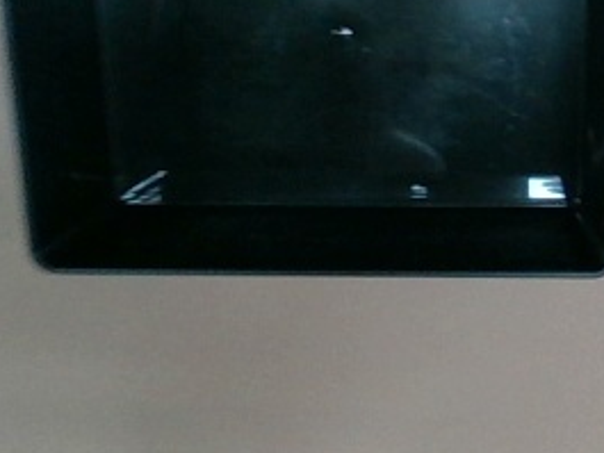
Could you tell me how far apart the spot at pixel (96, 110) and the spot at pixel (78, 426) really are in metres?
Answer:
0.24 m
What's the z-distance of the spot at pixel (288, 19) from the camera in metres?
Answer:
0.56 m
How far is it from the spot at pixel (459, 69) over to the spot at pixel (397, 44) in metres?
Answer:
0.04 m
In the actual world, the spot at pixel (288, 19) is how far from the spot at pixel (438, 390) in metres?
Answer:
0.27 m
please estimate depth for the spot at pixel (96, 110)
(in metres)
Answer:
0.59 m
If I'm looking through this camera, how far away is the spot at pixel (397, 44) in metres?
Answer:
0.54 m
